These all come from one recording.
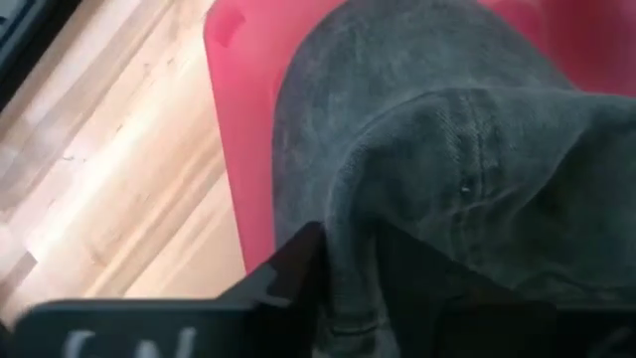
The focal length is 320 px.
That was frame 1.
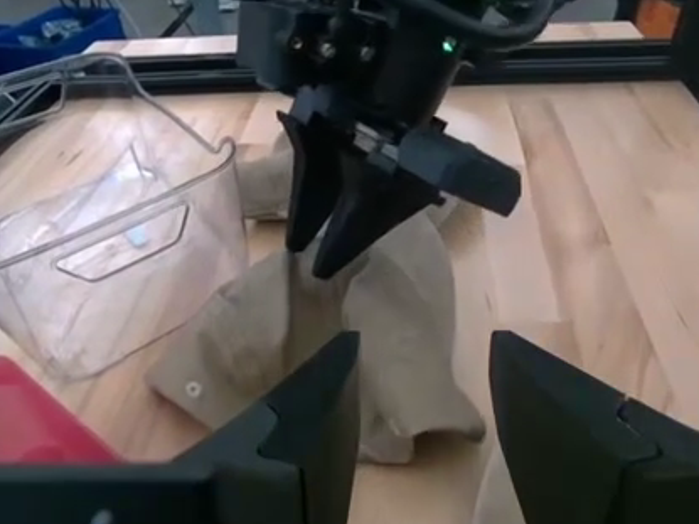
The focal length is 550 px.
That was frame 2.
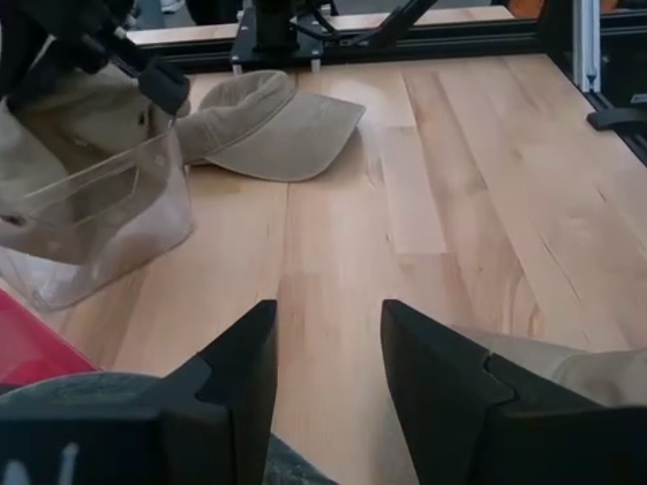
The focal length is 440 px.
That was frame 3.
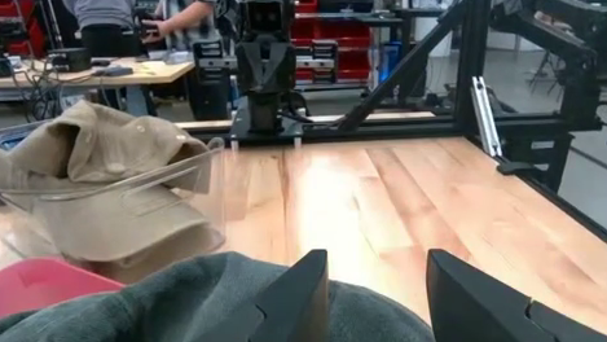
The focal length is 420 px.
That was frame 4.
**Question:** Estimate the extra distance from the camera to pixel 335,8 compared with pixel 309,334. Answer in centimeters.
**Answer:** Approx. 491.4 cm

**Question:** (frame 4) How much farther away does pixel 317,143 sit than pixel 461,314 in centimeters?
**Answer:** Approx. 69.4 cm

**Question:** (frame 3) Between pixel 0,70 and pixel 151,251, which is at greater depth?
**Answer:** Pixel 151,251

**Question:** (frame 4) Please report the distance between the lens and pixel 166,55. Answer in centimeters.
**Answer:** Approx. 256.8 cm

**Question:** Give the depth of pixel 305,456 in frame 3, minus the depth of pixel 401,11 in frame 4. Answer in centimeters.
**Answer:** -445.5 cm

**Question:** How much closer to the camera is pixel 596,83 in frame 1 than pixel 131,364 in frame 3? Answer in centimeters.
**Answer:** 11.2 cm

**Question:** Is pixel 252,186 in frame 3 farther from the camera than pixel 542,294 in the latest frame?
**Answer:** Yep

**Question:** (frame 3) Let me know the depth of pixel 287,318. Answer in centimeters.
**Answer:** Approx. 32.4 cm

